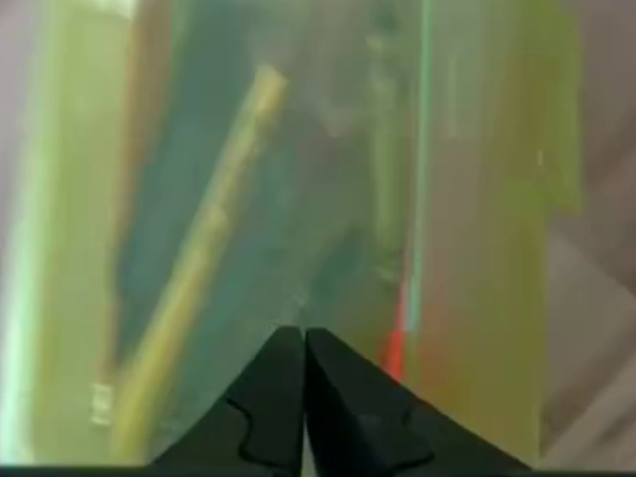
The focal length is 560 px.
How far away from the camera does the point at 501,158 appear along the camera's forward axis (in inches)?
8.10

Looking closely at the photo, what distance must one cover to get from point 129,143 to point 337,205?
0.085 m

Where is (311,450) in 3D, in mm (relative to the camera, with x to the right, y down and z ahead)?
(-1, 35, 91)

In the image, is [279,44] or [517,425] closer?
[517,425]

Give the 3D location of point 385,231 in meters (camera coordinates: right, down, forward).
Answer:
(0.023, -0.002, 0.204)

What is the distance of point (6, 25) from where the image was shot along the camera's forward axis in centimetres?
23.1

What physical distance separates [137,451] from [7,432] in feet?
0.179

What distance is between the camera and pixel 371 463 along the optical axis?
0.064m

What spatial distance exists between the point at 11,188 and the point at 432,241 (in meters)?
0.168

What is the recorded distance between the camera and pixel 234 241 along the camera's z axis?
0.680ft

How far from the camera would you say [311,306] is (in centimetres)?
20.2

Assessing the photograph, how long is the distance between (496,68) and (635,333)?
0.102 metres

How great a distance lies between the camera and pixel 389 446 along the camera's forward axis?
0.064 metres

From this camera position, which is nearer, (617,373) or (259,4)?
(617,373)

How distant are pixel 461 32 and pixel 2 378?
219mm

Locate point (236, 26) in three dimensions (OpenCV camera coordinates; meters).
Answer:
(-0.032, -0.081, 0.217)

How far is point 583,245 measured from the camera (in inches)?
7.90

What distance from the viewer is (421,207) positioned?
0.204m

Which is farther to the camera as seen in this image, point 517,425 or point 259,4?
point 259,4

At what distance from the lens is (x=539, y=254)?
0.201 meters

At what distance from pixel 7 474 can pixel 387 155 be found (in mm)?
186
